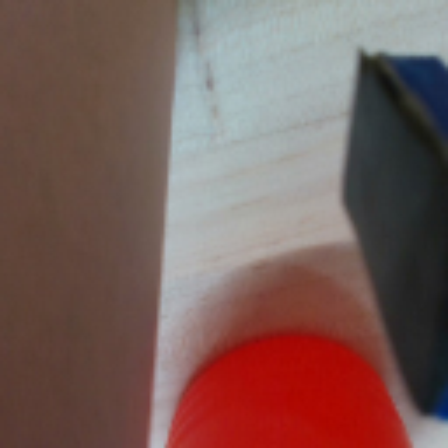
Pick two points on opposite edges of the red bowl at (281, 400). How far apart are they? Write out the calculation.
True span ~ 7.0 cm
Edge pixels: (187, 390), (386, 390)
Span in pixels = 386 - 187 = 199 px
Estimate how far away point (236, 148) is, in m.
0.12
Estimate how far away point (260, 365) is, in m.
0.15
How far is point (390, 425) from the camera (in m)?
0.14
